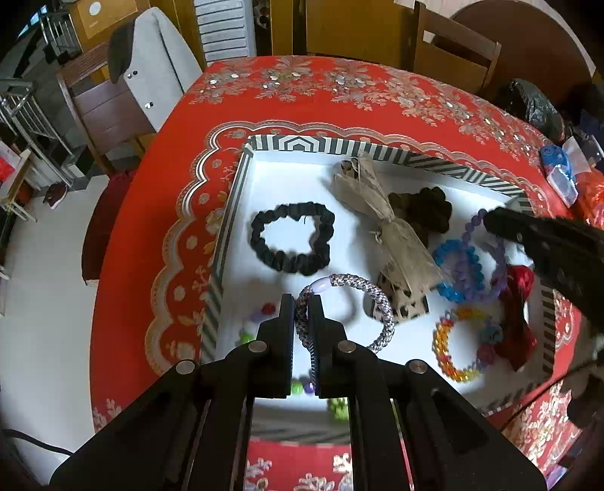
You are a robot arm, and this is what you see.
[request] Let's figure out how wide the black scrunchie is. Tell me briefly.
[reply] Edge to edge, the black scrunchie spans 2.3 in.
